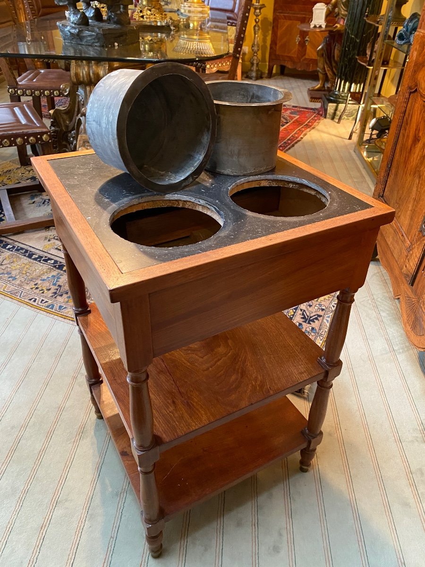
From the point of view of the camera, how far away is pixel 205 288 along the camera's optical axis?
740mm

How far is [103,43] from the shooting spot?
2.11 metres

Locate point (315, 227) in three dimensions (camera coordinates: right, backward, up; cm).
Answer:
(19, -79, 10)

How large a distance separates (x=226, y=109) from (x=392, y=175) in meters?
1.34

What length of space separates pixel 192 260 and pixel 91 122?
385 millimetres

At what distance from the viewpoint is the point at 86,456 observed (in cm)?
131

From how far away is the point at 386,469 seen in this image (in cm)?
130

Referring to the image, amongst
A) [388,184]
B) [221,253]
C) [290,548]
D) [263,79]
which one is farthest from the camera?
[263,79]

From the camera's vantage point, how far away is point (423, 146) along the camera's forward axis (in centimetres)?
167

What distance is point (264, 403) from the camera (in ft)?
3.37

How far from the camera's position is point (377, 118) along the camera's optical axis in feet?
10.1

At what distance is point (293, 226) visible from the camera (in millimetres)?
799

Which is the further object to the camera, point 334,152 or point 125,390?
point 334,152

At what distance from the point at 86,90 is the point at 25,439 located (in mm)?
1899

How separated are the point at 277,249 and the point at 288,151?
115 inches

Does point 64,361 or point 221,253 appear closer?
point 221,253

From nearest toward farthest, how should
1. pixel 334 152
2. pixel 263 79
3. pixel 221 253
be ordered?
pixel 221 253 < pixel 334 152 < pixel 263 79

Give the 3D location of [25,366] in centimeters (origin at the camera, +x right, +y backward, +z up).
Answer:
(-69, -158, -31)

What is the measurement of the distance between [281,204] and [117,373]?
60 cm

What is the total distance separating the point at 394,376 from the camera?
1.60 meters

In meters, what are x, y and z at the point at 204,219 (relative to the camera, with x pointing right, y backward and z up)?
(-0.02, -1.10, 0.16)

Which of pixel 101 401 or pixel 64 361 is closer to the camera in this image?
pixel 101 401

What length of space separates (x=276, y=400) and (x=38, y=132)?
1802 millimetres
